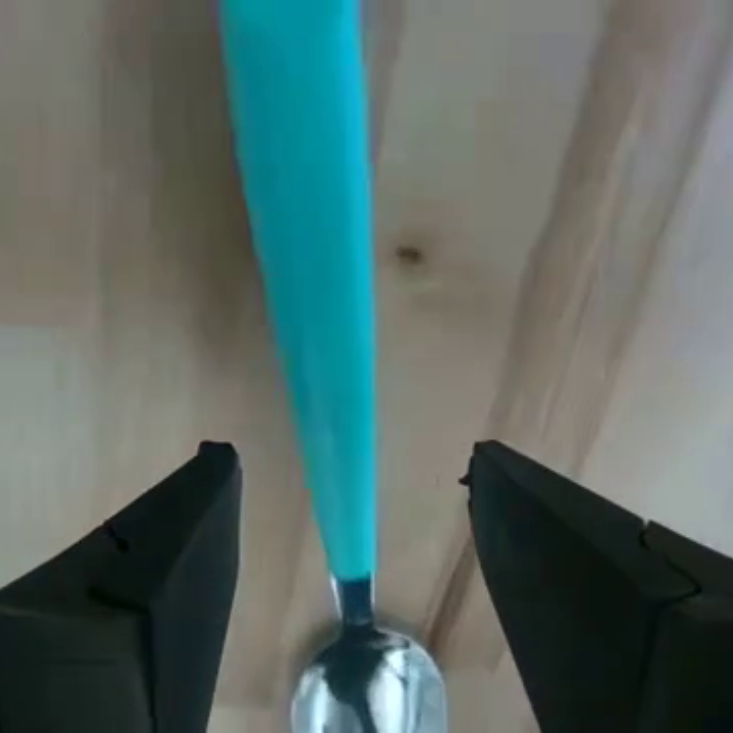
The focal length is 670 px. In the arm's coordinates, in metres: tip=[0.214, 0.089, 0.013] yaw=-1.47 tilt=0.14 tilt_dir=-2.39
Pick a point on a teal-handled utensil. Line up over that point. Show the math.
Teal-handled utensil: pixel (367, 691)
Going straight down, the gripper lands at: (363, 440)
Gap right in the image ≈ 0.007 m
Gap up in the image ≈ -0.084 m
Image right, in the arm's axes = (cos(yaw), sin(yaw)) = (cos(-1.47), sin(-1.47)) = (0.101, -0.995)
Image up, in the arm's axes = (-sin(yaw), cos(yaw)) = (0.995, 0.101)
Move = gap right × image right + gap up × image up = 0.007 × (0.101, -0.995) + (-0.084) × (0.995, 0.101) = (-0.083, -0.015) m
Goal = tip + move = (0.214, 0.089) + (-0.083, -0.015) = (0.131, 0.074) m
Length of the move = √((-0.083)² + (-0.015)²) = 0.084 m
Already lined up (within 0.02 m)? 0.084 ≥ 0.02, so no
